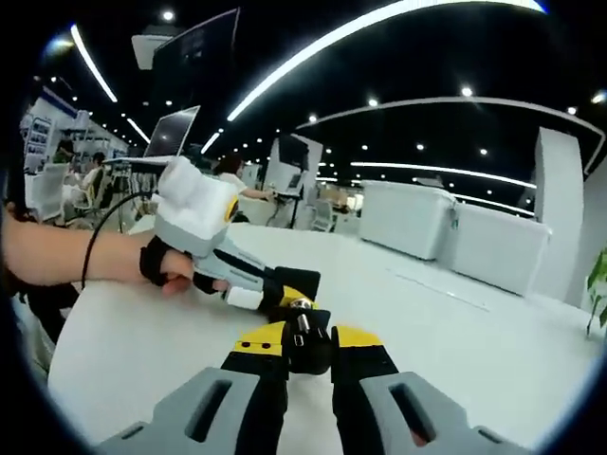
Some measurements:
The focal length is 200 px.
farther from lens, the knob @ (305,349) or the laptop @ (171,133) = laptop
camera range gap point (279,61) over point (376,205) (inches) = 47.1
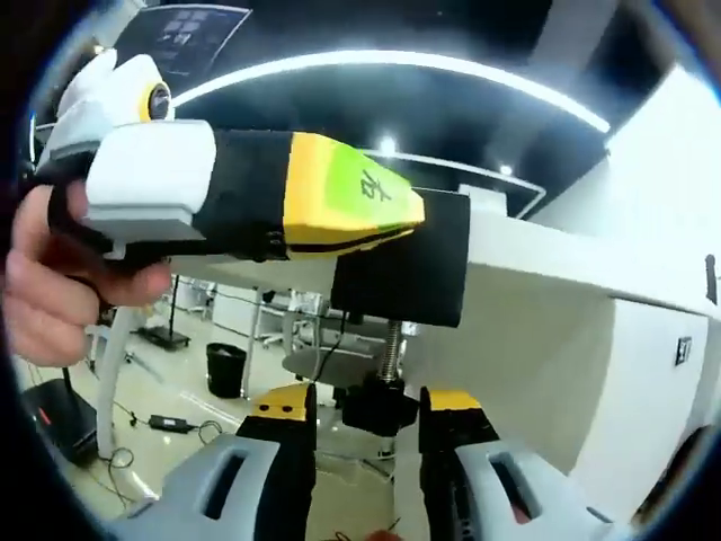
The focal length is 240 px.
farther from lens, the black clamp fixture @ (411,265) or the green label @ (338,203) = black clamp fixture
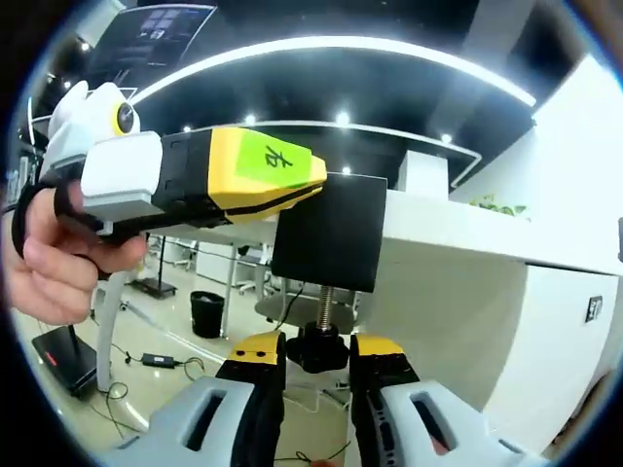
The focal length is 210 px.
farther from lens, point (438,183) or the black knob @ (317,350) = point (438,183)
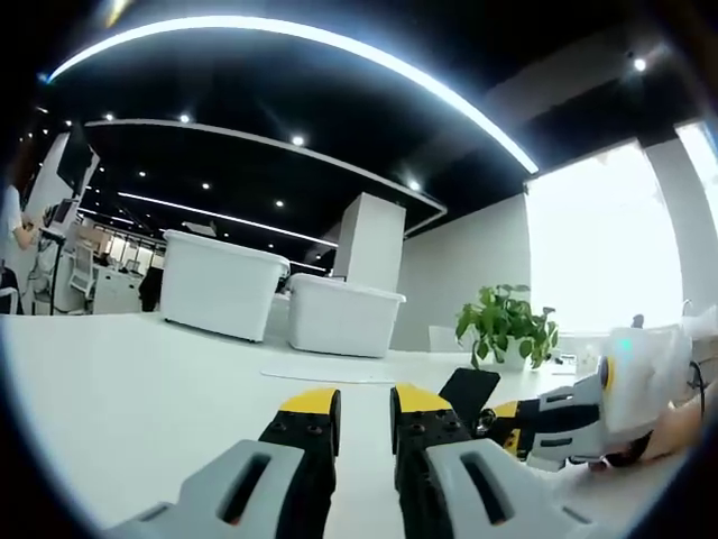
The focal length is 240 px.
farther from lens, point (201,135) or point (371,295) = point (201,135)
